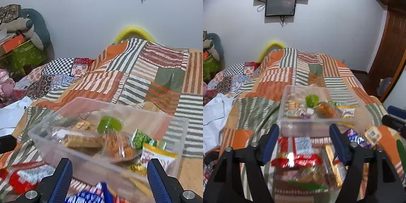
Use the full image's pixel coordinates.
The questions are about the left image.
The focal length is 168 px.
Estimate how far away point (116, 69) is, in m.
0.575
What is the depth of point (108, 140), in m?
0.280
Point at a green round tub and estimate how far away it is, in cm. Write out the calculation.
Position in the image: (109, 123)
Opposite edges: (98, 125), (121, 123)
Size in pixels = sqrt((121 - 98)^2 + (125 - 123)^2) = 23 px
True size ≈ 4.9 cm
Depth = focal length * true size / size in pixels = 168 * 4.9 / 23 = 35.8 cm
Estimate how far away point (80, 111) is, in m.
0.409
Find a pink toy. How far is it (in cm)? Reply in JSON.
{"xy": [5, 83], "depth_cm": 94.0}
